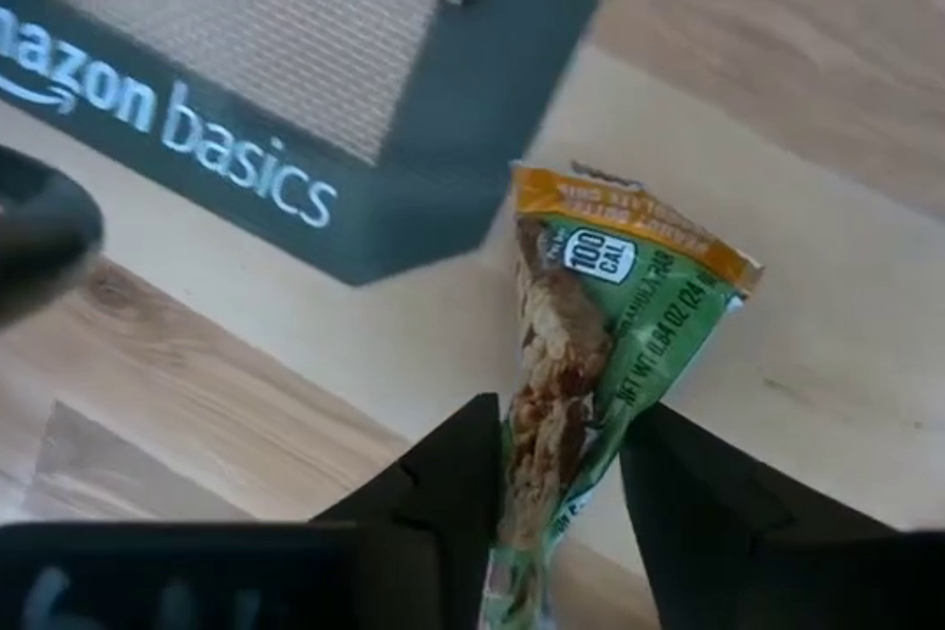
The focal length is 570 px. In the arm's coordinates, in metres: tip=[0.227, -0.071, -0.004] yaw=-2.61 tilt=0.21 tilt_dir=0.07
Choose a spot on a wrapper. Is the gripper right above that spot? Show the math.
Wrapper: pixel (550, 447)
Where the gripper would land: (564, 419)
Gap right in the picture ≈ -0.001 m
Gap up in the picture ≈ 0.003 m
Picture right, in the arm's axes = (cos(yaw), sin(yaw)) = (cos(-2.61), sin(-2.61)) = (-0.862, -0.507)
Picture up, in the arm's axes = (-sin(yaw), cos(yaw)) = (0.507, -0.862)
Move = gap right · picture right + gap up · picture up = -0.001 · (-0.862, -0.507) + 0.003 · (0.507, -0.862) = (0.002, -0.002) m
Goal = tip + move = (0.227, -0.071) + (0.002, -0.002) = (0.229, -0.073) m
Distance to move = √(0.002² + (-0.002)²) = 0.003 m
Lined up (within 0.02 m)? 0.003 < 0.02, so yes
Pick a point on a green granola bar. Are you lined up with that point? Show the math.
Green granola bar: pixel (604, 324)
Where the gripper would land: (564, 419)
Gap right in the picture ≈ 0.007 m
Gap up in the picture ≈ 0.021 m
Picture right, in the arm's axes = (cos(yaw), sin(yaw)) = (cos(-2.61), sin(-2.61)) = (-0.862, -0.507)
Picture up, in the arm's axes = (-sin(yaw), cos(yaw)) = (0.507, -0.862)
Move = gap right · picture right + gap up · picture up = 0.007 · (-0.862, -0.507) + 0.021 · (0.507, -0.862) = (0.005, -0.022) m
Goal = tip + move = (0.227, -0.071) + (0.005, -0.022) = (0.232, -0.093) m
Distance to move = √(0.005² + (-0.022)²) = 0.023 m
Lined up (within 0.02 m)? 0.023 ≥ 0.02, so no
